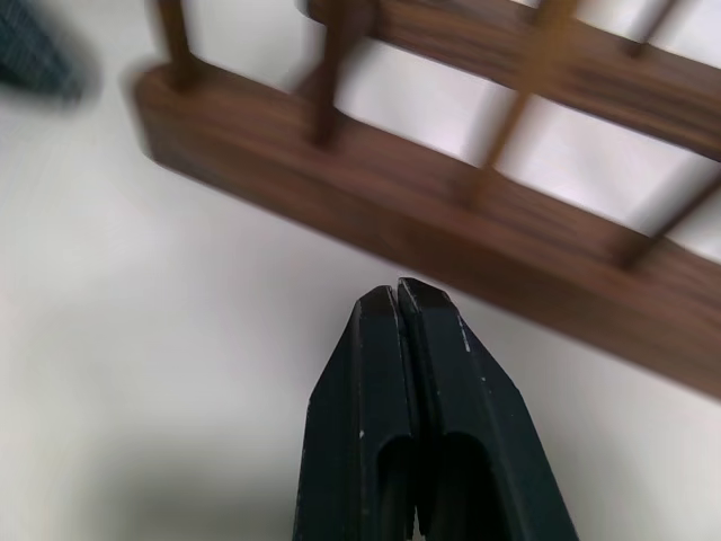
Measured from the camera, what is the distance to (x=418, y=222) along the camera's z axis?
102 mm

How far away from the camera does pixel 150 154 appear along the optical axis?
5.00 inches

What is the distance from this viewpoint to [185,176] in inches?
4.84

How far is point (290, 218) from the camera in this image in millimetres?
123

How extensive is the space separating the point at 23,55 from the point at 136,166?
42mm

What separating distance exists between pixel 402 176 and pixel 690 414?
0.298 ft

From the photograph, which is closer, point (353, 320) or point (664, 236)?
point (353, 320)

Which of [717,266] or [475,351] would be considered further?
[717,266]

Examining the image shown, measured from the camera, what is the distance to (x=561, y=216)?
0.113 metres

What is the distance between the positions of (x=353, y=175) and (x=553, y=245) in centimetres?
5.1

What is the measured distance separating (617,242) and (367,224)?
0.064 m

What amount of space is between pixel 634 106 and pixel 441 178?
0.103m

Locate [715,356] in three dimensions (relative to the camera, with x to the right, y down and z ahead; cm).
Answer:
(8.3, 2.0, 10.1)

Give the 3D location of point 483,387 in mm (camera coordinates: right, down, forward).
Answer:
(18, 17, 64)

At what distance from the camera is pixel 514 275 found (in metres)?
0.107

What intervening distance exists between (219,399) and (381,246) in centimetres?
5.7

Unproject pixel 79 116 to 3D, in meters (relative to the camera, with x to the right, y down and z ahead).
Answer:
(-0.083, -0.046, 0.131)

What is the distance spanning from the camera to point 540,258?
0.336ft

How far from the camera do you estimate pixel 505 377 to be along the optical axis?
2.65 inches

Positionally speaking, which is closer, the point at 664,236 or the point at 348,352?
the point at 348,352

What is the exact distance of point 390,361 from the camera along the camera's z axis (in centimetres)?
6.5
